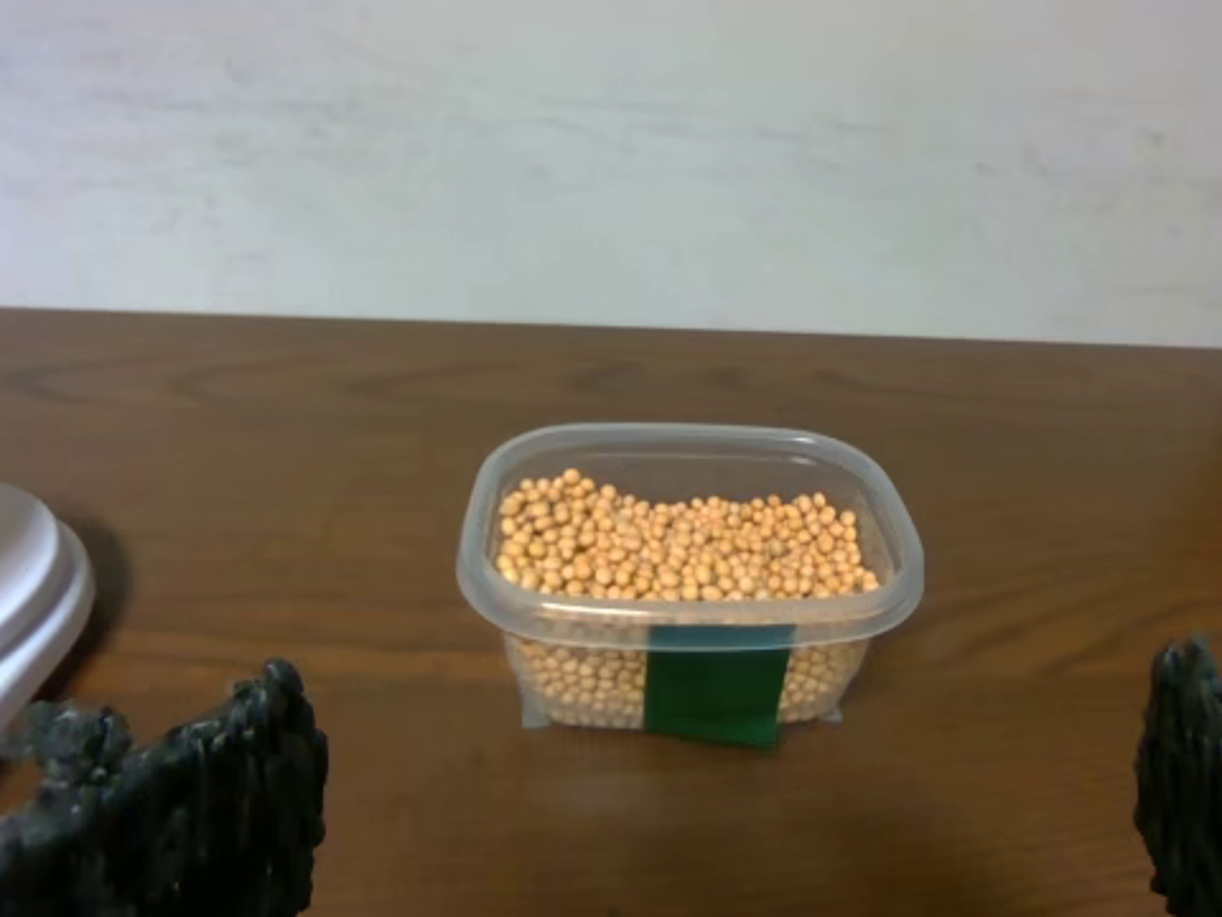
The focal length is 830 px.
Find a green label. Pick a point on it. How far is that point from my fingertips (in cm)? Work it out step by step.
Where the fingertips would meet: at (711, 757), depth: about 9.5 cm
Green label: at (711, 689), depth: about 27.8 cm
Ahead = object depth - fingertip depth = 27.8 - 9.5 = 18.3 cm
Right of the fingertips: about 0.0 cm
Down from the fingertips: about 4.4 cm
Straight-line distance = sqrt(ahead^2 + right^2 + down^2) = sqrt(18.3^2 + 0.0^2 + 4.4^2) = 18.8 cm
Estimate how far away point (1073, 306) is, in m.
0.65
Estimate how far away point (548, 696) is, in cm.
28.6
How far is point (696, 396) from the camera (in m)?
0.53
